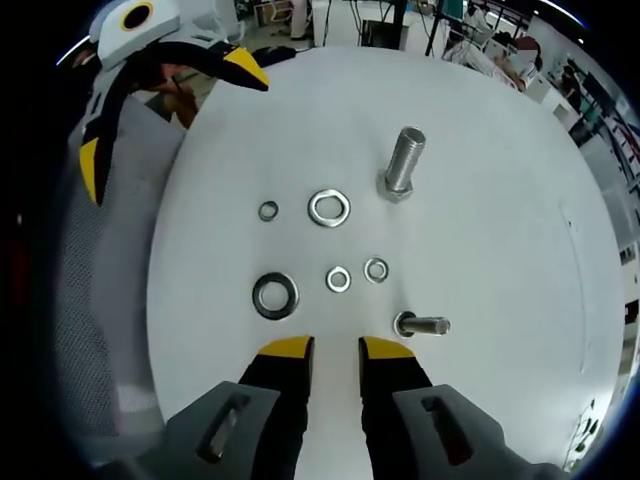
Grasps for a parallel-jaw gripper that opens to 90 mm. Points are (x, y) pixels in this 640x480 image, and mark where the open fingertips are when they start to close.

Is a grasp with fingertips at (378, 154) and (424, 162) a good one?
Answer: Yes

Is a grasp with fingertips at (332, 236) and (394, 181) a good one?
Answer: No

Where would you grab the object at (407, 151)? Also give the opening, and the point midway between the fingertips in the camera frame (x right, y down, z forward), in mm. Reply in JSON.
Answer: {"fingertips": [[378, 154], [426, 176]], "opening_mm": 41, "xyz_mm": [56, -60, 145]}

